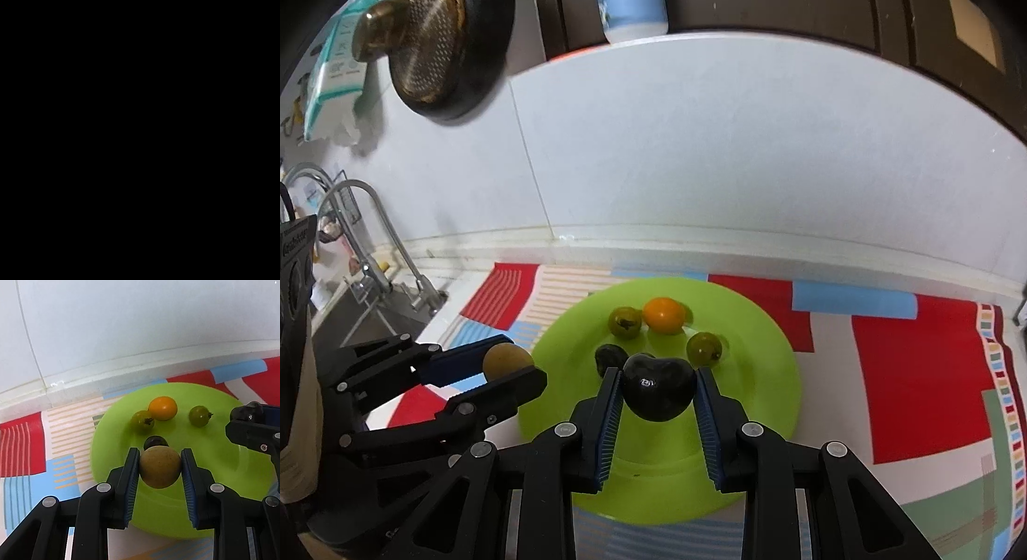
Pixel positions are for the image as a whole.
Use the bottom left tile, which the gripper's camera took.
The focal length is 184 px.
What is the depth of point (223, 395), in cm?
26.7
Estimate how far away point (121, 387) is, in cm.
27.6
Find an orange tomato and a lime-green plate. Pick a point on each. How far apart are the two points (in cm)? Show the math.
Orange tomato: at (162, 407), depth ≈ 23.4 cm
Lime-green plate: at (221, 472), depth ≈ 19.1 cm
Difference across the image ≈ 10.0 cm
Depth difference = 23.4 - 19.1 = 4.3 cm
Total distance = √(difference across the image² + depth difference²) = √(10.0² + 4.3²) = 10.9 cm
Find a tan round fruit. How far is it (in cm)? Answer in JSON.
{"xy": [160, 467], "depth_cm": 10.2}
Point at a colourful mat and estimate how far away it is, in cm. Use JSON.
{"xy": [21, 443], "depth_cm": 20.5}
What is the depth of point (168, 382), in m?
0.296
